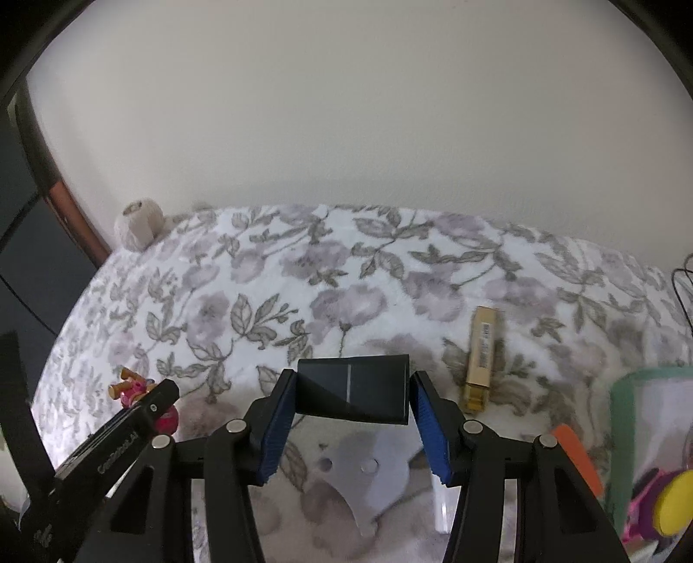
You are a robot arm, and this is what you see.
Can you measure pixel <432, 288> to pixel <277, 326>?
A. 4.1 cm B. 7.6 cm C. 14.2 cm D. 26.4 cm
C.
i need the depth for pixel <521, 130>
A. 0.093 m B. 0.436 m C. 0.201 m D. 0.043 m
C.
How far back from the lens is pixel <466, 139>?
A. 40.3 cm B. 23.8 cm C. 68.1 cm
B.
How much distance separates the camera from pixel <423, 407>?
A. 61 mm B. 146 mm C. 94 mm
C.
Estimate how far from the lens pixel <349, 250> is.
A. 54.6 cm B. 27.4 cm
B.
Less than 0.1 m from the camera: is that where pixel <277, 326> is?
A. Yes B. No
B.
